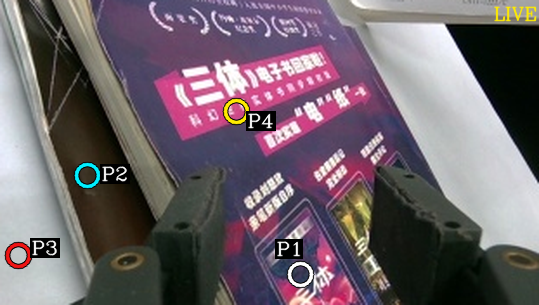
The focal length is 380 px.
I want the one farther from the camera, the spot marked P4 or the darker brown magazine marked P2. The spot marked P4
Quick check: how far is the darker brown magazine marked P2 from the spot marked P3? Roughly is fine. 3 centimetres
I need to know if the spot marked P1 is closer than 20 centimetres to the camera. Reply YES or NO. YES
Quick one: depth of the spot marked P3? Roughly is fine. 11 centimetres
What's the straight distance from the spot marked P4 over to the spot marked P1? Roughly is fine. 7 centimetres
